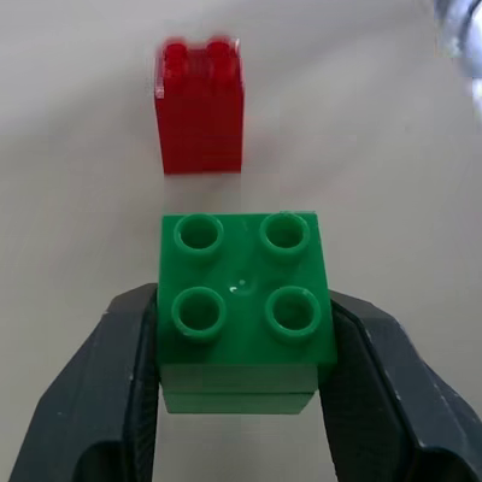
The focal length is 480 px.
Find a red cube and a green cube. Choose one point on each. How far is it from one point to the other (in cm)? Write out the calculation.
Red cube: pixel (200, 105), depth ≈ 17.3 cm
Green cube: pixel (239, 294), depth ≈ 8.9 cm
Difference across the image ≈ 6.5 cm
Depth difference = 17.3 - 8.9 = 8.4 cm
Total distance = √(difference across the image² + depth difference²) = √(6.5² + 8.4²) = 10.6 cm
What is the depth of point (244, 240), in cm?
9.5
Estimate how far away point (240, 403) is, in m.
0.098
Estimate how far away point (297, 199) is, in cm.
18.8
